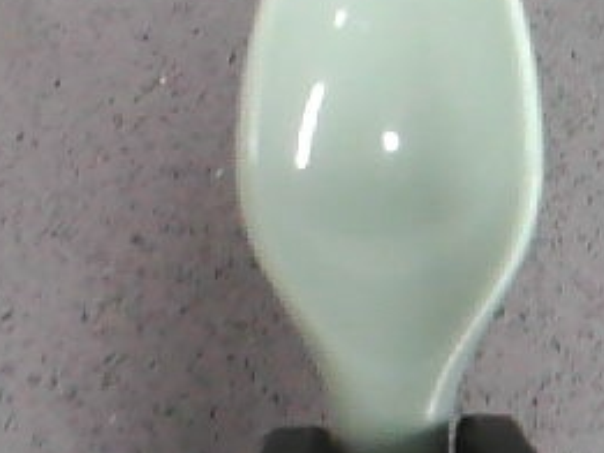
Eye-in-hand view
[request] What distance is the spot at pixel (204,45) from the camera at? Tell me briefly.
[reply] I'd say 45.5 centimetres.
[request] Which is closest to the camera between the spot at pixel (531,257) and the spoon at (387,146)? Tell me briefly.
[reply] The spoon at (387,146) is closer to the camera.
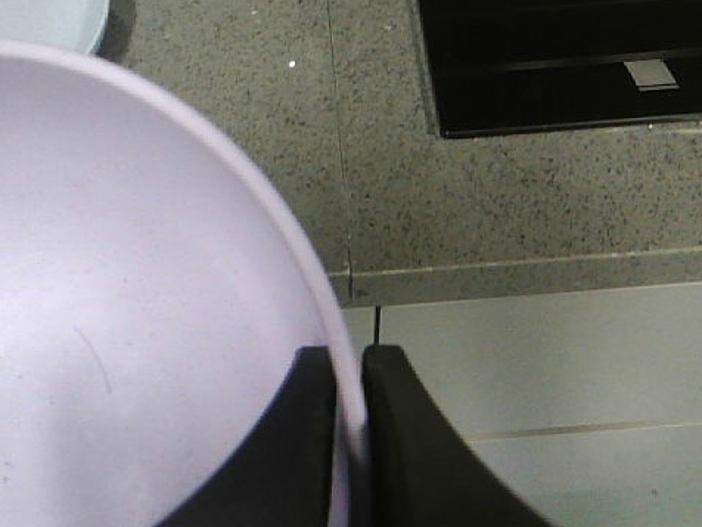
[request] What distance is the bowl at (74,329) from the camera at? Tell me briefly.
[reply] I'd say 16.0 centimetres.
